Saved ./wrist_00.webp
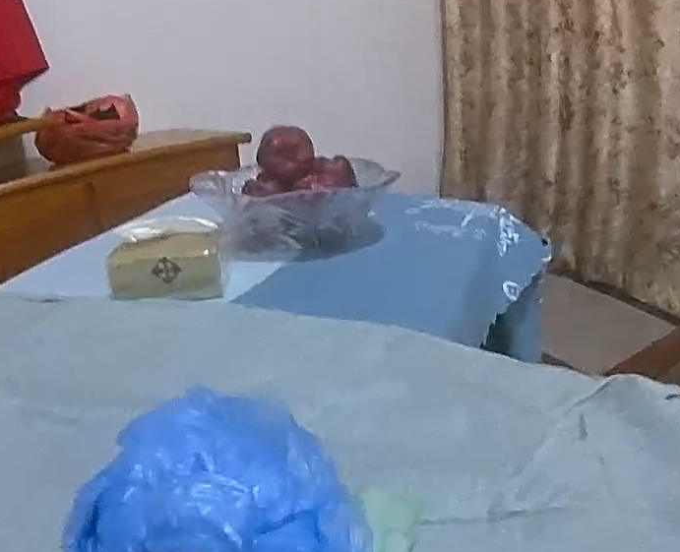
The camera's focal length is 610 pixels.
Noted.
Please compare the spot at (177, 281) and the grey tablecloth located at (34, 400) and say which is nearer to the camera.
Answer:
The grey tablecloth located at (34, 400).
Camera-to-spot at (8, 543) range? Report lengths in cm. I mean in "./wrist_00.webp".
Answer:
~27.4 cm.
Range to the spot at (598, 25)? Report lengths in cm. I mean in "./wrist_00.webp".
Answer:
~191.0 cm.
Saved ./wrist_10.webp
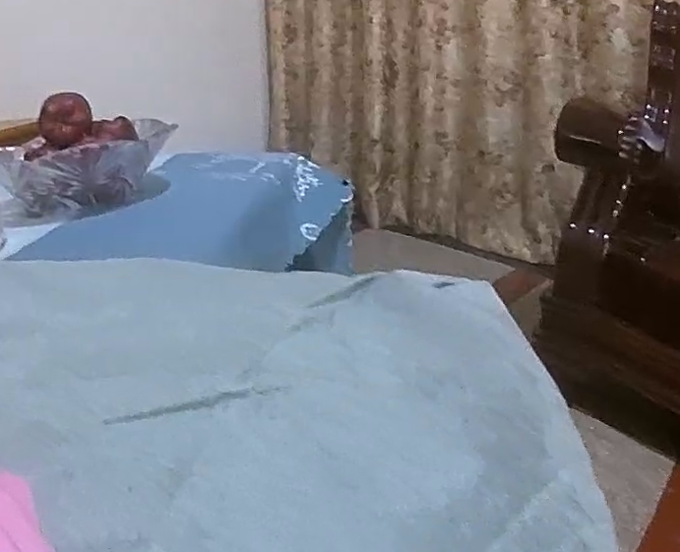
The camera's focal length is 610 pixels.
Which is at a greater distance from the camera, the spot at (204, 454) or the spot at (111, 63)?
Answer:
The spot at (111, 63).
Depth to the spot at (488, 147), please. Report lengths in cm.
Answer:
~209.1 cm.
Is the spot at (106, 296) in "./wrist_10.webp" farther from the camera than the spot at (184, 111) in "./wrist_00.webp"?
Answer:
No.
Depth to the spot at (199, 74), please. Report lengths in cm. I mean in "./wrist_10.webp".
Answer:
~223.2 cm.
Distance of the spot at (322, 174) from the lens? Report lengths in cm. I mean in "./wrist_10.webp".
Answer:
~100.2 cm.
